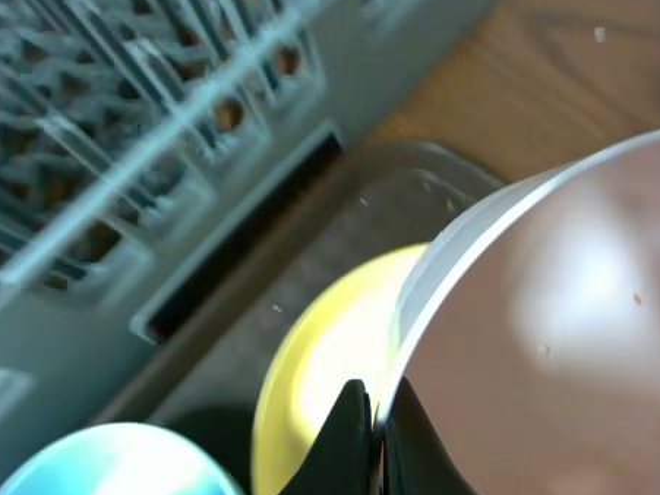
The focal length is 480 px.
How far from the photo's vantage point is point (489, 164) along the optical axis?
27.1 cm

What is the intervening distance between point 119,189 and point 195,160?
35 millimetres

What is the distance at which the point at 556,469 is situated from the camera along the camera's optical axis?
12.2 centimetres

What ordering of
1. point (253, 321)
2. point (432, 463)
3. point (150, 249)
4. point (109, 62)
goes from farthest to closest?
point (109, 62) > point (253, 321) > point (150, 249) > point (432, 463)

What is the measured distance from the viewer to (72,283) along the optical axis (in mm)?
200

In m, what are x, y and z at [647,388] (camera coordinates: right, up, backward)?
(0.085, -0.038, -0.121)

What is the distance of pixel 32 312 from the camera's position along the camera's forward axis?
194mm

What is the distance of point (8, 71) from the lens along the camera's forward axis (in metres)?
0.35

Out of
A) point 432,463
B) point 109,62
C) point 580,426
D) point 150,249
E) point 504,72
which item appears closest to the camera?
point 432,463

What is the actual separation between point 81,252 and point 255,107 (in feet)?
0.31

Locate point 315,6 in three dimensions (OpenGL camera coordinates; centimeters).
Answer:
(-0.6, 10.6, -20.9)

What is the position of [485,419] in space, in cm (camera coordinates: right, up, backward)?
(4.0, -4.4, -11.9)

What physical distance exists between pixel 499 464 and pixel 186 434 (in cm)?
17.3

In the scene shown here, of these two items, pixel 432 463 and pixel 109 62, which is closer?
pixel 432 463

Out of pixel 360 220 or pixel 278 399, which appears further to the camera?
pixel 360 220

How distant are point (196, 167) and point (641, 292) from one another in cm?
17.6

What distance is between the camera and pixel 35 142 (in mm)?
326

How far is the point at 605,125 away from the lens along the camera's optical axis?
266 millimetres

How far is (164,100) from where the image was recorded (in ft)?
1.00

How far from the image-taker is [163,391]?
0.827 feet

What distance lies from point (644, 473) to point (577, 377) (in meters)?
0.03

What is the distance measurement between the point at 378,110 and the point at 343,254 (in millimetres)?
92
